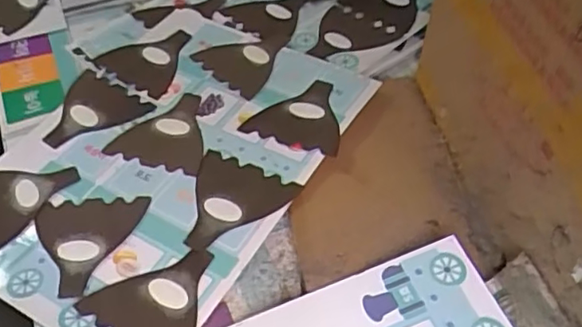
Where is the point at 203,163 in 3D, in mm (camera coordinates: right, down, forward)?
(-116, 1, 802)

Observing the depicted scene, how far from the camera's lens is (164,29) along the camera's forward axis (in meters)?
1.032

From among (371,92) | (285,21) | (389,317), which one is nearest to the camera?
(389,317)

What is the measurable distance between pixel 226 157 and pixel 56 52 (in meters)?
0.418

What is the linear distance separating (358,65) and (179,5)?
35.9 cm

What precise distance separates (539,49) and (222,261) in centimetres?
41.1

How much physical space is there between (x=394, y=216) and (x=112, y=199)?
0.361 metres

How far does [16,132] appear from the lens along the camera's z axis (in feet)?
2.920

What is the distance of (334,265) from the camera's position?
0.690m

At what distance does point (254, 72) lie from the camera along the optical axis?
3.009ft

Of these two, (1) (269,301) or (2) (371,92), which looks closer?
(1) (269,301)

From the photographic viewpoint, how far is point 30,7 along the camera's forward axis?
1.174m

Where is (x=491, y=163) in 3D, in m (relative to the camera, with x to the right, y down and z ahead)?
(0.236, 0.000, 0.707)

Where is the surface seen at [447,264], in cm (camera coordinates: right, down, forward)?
(17.4, 11.2, 66.9)

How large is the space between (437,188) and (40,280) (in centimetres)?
49.4

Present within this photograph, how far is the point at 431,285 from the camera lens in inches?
25.92

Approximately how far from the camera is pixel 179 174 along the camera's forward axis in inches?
31.45

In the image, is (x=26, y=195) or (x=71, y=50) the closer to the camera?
(x=26, y=195)

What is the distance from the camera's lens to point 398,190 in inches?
30.31

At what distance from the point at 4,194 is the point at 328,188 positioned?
0.431 m

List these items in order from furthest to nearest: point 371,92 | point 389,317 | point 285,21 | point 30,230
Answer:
1. point 285,21
2. point 371,92
3. point 30,230
4. point 389,317

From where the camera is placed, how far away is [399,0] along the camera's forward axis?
1011 millimetres

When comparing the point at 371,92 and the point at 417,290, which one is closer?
the point at 417,290
